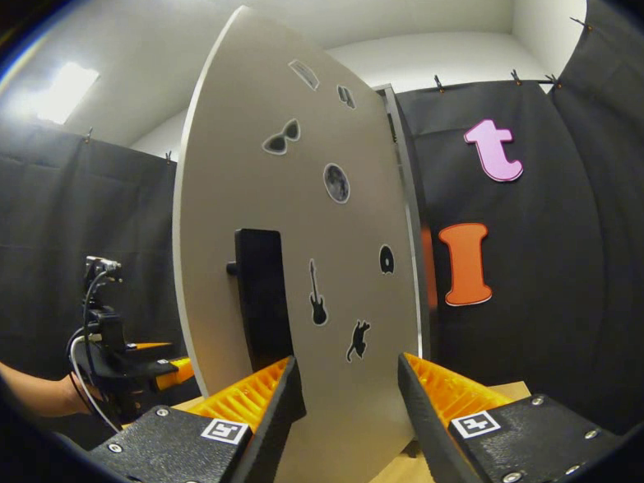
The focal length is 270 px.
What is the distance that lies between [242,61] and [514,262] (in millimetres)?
852

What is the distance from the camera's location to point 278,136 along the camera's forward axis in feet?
0.650

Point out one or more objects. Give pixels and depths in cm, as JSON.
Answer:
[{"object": "black handle", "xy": [262, 298], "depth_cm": 15.8}]

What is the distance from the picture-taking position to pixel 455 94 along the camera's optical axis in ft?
2.515

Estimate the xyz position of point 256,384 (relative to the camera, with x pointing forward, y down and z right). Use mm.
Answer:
(111, 81, -34)

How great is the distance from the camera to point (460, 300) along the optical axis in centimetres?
72.0

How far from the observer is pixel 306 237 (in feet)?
0.674

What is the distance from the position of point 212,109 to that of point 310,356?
8.45 inches

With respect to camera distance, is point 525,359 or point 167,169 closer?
point 525,359

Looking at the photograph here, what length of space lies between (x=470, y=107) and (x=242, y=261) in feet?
3.305

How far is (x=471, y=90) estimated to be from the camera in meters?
0.737

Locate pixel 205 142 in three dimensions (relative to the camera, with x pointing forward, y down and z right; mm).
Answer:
(144, -70, -75)

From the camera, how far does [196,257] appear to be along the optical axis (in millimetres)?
132

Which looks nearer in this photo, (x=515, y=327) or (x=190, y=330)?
(x=190, y=330)

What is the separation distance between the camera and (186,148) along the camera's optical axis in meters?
0.134

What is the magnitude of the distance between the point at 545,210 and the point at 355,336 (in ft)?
2.613

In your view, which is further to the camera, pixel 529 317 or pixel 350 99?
pixel 529 317

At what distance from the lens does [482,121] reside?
71.4 centimetres
